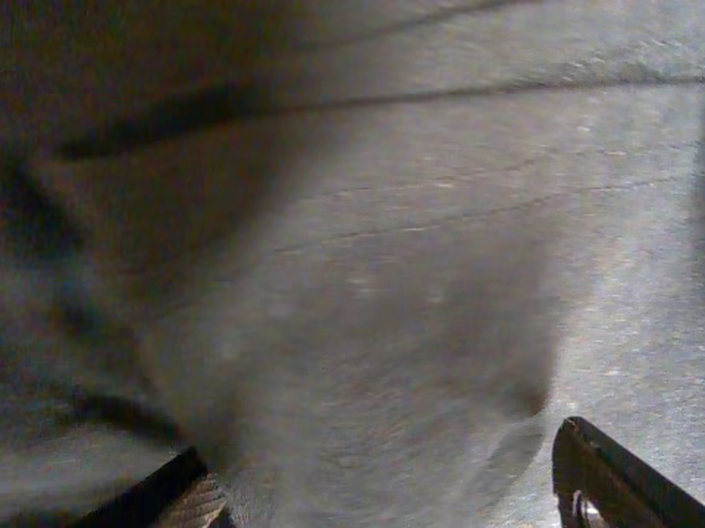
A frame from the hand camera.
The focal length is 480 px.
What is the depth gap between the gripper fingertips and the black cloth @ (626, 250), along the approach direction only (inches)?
1.1
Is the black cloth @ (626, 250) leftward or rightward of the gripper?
right
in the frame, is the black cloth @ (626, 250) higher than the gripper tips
yes
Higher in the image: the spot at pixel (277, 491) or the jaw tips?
the jaw tips
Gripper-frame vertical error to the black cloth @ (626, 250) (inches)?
up 1.1
